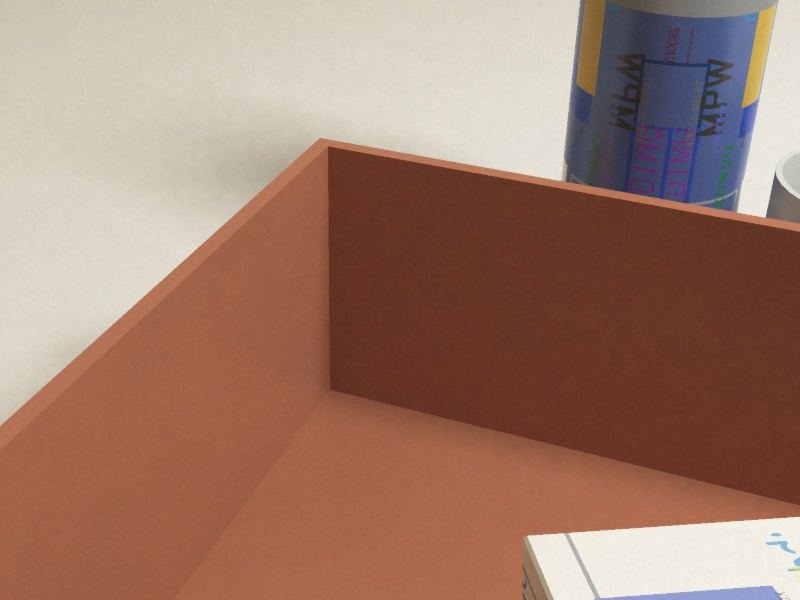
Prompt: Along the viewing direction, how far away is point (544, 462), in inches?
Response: 19.1

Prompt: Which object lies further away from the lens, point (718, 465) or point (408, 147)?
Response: point (408, 147)

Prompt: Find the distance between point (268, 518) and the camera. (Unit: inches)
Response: 17.8

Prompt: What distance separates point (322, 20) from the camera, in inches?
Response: 38.2

